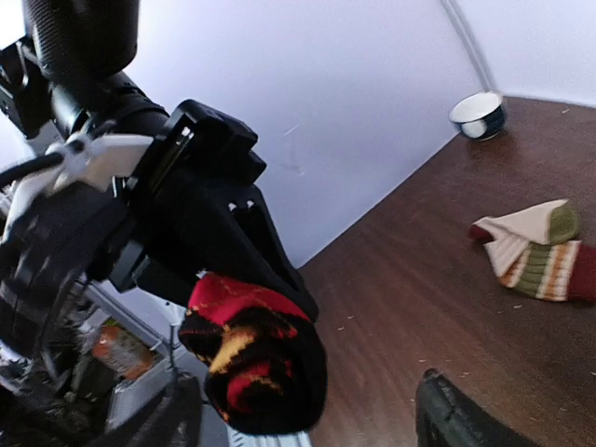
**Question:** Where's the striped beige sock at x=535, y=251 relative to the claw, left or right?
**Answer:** right

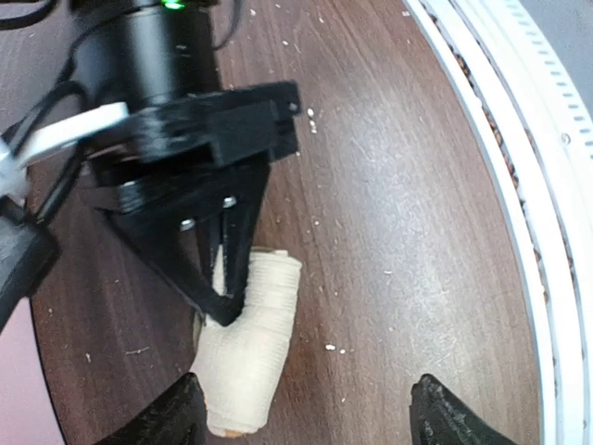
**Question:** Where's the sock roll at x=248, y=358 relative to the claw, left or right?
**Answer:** left

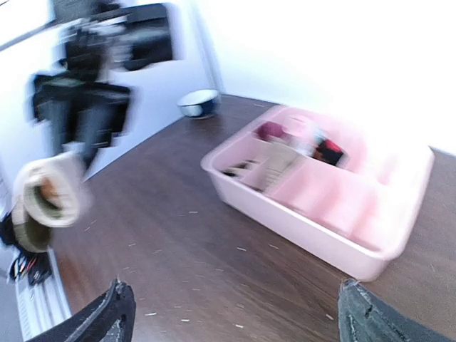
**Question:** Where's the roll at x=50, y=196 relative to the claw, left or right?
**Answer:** left

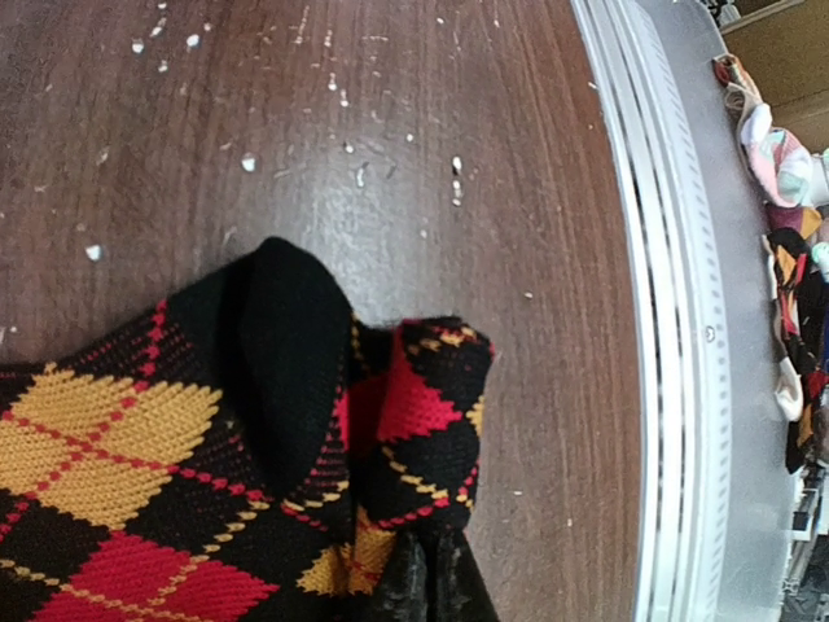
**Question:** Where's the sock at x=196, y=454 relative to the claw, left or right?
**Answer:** left

